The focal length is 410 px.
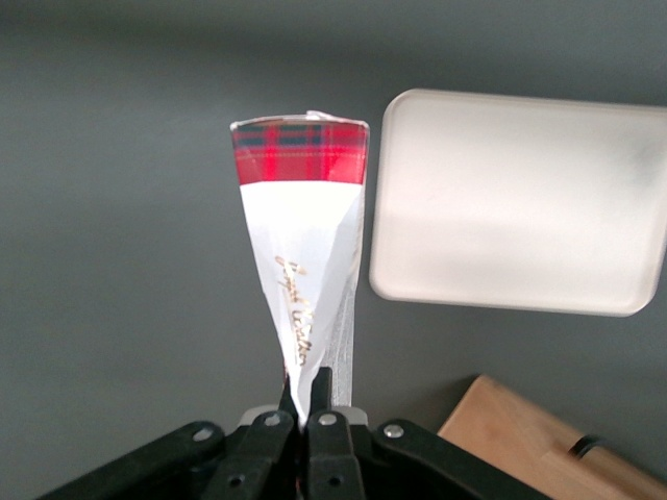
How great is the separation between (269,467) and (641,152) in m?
0.61

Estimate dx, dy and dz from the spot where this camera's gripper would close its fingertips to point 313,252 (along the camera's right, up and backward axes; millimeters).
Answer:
(4, 53, 29)

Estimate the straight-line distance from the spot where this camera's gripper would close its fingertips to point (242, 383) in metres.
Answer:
0.45

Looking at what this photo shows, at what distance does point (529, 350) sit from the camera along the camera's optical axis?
56.4 centimetres

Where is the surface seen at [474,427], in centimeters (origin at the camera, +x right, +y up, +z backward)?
(17.6, -21.9, -51.2)

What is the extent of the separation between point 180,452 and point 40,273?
58.7cm

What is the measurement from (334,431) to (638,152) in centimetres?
58.6

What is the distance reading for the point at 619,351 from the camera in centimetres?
56.2

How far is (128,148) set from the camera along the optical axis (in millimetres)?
523

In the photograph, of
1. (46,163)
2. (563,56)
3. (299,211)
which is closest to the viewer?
(299,211)

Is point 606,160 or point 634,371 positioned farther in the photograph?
point 634,371

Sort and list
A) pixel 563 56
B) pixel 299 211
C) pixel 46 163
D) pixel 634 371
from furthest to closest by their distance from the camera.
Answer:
1. pixel 634 371
2. pixel 46 163
3. pixel 563 56
4. pixel 299 211

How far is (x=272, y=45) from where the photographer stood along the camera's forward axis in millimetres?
498

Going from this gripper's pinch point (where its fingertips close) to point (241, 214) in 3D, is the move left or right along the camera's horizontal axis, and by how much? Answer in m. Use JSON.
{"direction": "left", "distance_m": 0.114}

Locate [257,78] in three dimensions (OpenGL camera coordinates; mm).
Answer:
(-99, 222, -505)

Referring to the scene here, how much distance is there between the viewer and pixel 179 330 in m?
0.57

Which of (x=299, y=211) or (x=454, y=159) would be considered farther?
(x=454, y=159)

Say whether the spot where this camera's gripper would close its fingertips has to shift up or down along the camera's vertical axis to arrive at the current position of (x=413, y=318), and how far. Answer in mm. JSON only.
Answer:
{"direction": "down", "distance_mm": 34}

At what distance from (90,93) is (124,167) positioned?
3.90 inches

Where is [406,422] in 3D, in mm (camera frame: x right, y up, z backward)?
(20, -46, -112)

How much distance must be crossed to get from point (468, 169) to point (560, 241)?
6.22 inches

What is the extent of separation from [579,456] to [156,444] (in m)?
0.50

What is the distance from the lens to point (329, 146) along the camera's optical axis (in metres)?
0.14

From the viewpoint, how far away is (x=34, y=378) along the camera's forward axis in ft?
1.91

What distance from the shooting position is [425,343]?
56.4cm

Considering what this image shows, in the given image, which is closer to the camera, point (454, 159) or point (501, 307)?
point (454, 159)

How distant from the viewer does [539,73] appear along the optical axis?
0.50 m
